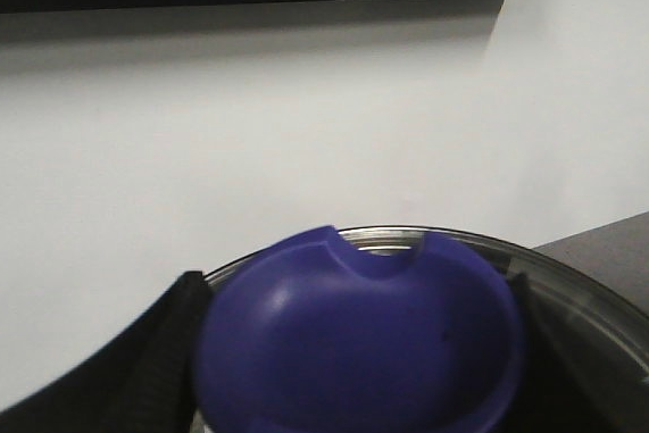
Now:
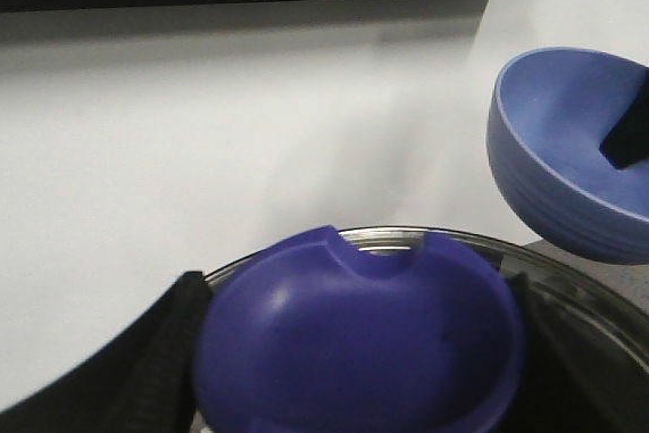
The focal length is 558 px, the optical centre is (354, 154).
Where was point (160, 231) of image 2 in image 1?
[176, 228]
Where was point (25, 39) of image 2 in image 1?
[45, 38]
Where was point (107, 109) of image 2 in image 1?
[124, 108]
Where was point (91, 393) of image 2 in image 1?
on the gripper
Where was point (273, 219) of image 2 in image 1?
[286, 218]
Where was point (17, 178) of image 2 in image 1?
[36, 175]
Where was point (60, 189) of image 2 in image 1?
[78, 186]
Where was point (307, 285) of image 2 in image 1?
moved
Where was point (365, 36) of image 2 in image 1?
[380, 37]
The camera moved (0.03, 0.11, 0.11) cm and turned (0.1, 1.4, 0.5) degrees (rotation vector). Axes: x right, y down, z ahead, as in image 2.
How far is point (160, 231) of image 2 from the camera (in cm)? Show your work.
In image 1: (176, 228)
Lens distortion: small
Without the rotation = (176, 228) rotated by (-0.1, -1.4, -0.5) degrees = (161, 231)
Disparity in x = 161 − 160 = 1 px, too small to triangulate
Depth ≈ 44.2 cm
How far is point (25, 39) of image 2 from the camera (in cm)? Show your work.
In image 1: (45, 38)
Lens distortion: small
Without the rotation = (45, 38) rotated by (-0.1, -1.4, -0.5) degrees = (26, 40)
Disparity in x = 26 − 25 = 1 px, too small to triangulate
Depth ≈ 35.7 cm
